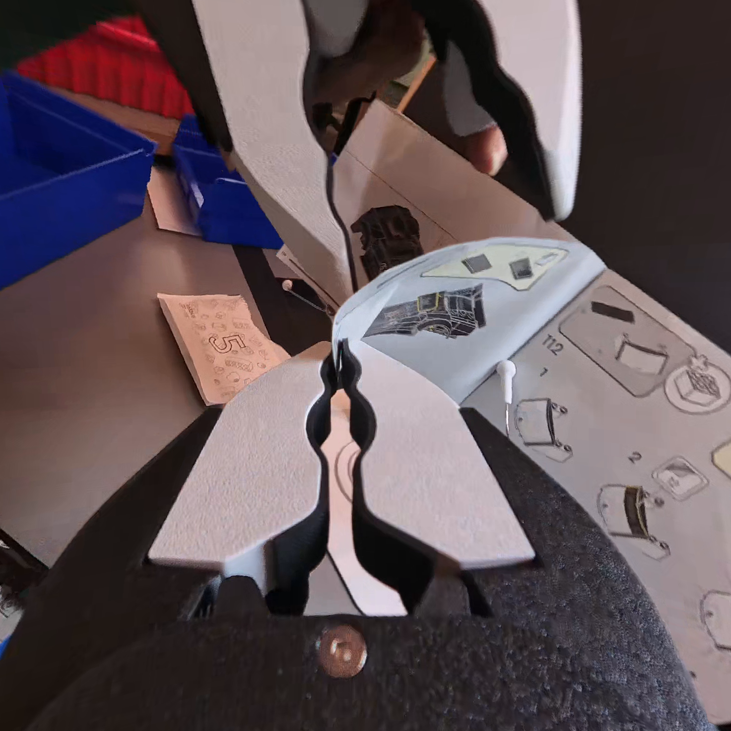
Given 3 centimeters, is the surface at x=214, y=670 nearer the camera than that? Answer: Nope
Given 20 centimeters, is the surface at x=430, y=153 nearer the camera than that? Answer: Nope
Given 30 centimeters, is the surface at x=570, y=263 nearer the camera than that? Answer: Yep
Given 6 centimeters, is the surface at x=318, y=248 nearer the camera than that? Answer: Nope
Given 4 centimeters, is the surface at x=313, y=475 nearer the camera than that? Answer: Nope
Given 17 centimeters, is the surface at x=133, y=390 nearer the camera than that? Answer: Nope
